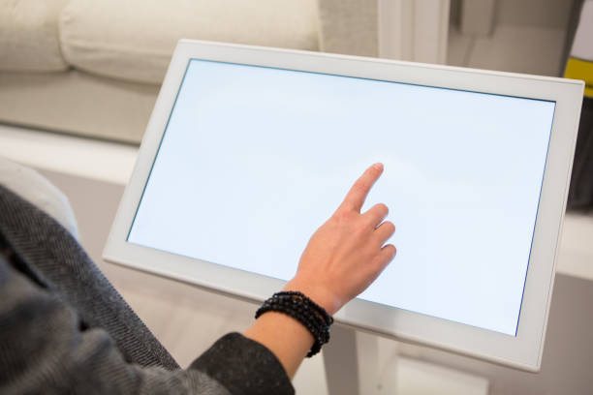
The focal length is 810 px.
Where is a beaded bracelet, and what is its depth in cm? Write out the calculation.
Position in the image: (301, 315)
Edge pixels: (272, 295), (328, 334)
Span in the image = √((328 - 272)² + (334 - 295)²) = 68 px
Real span ≈ 7.0 cm
Depth = focal length · real span / span in the image = 810 · 7.0 / 68 = 83.4 cm
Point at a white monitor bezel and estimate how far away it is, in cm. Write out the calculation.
Position in the image: (375, 311)
Edge pixels: (139, 160), (557, 229)
Span in the image = √((557 - 139)² + (229 - 160)²) = 424 px
Real span ≈ 49.7 cm
Depth = focal length · real span / span in the image = 810 · 49.7 / 424 = 94.9 cm
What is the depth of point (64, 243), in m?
0.813
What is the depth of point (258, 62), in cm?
108.8
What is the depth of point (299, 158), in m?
1.032
